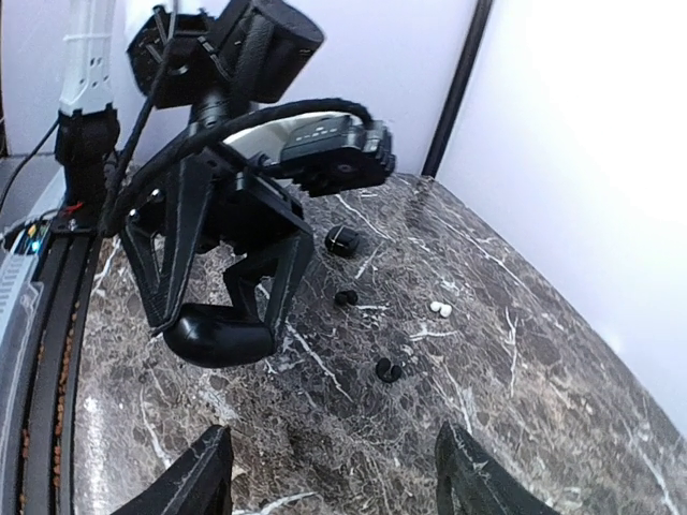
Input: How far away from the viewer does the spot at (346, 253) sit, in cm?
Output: Looks like 50.2cm.
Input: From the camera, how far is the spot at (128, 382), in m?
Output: Around 0.271m.
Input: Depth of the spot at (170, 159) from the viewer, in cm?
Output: Around 17.1cm.
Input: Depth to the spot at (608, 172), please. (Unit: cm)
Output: The spot at (608, 172) sits about 49.7cm away.
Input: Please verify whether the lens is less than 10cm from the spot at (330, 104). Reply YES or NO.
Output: NO
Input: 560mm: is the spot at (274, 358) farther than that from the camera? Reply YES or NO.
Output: NO
